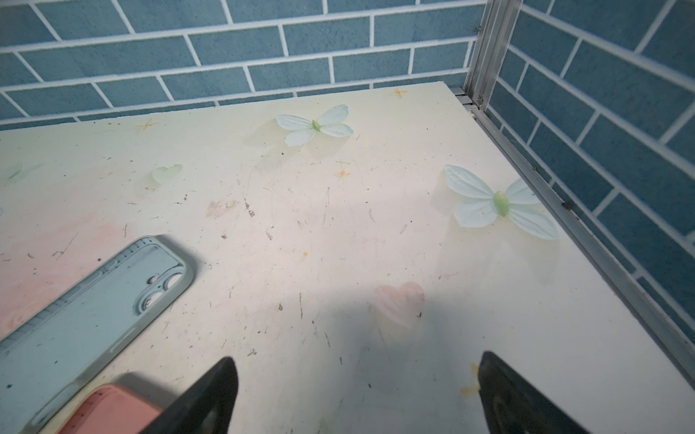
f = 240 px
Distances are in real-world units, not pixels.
1. How far off is pixel <285, 211> from pixel <241, 370>? No need to be exact. Reply in plain English.
Straight line: 5 inches.
2. How far off is pixel <497, 381> from pixel <156, 93>? No need to be exact. Reply in plain English.
Straight line: 19 inches.
3. How far off is pixel <83, 196> from pixel <187, 401>? No need to be exact. Reply in plain English.
Straight line: 13 inches.
